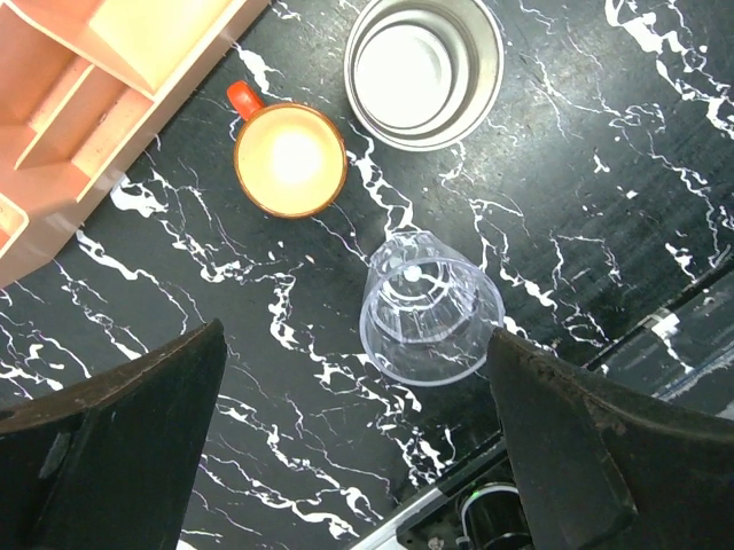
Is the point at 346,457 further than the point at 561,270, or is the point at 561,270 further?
the point at 346,457

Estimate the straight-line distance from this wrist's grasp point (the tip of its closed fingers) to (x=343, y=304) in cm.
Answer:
20.3

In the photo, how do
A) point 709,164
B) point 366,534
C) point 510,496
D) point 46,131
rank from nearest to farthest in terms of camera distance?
point 46,131 → point 709,164 → point 510,496 → point 366,534

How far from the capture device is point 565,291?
352 mm

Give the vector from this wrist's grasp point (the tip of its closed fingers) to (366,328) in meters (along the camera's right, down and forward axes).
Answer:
(0.006, 0.010, 0.114)

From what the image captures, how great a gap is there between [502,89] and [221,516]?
0.444 m

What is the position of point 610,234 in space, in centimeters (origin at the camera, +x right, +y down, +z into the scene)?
(18.9, -3.3, 33.5)

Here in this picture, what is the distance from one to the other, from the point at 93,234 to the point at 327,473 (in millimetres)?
284

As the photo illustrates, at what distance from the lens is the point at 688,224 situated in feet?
1.093

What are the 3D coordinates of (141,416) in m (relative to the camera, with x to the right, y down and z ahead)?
(-0.046, 0.029, 0.094)

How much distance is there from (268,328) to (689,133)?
0.336m

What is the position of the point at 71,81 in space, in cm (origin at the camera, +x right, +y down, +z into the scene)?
(-17.9, -12.2, 27.7)

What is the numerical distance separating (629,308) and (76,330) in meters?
0.443

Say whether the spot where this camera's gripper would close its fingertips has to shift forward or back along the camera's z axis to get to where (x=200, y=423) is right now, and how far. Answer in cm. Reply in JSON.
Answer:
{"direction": "back", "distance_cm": 2.2}

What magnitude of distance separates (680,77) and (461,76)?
15.4cm

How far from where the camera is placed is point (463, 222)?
329 millimetres

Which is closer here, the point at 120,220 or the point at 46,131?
the point at 46,131

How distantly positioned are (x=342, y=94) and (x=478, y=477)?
351 millimetres

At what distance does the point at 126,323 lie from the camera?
1.159ft

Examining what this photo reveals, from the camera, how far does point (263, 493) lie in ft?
1.386

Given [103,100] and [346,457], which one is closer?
[103,100]

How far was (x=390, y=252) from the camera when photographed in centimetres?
31.4

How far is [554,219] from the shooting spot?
12.98 inches

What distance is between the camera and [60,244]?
31.8 cm

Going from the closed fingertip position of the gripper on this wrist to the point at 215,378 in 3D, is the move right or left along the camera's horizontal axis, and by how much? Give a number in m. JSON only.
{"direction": "left", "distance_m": 0.043}

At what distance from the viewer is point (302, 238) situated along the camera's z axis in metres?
0.331

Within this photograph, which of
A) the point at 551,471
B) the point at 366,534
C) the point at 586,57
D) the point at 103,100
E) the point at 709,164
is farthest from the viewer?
the point at 366,534
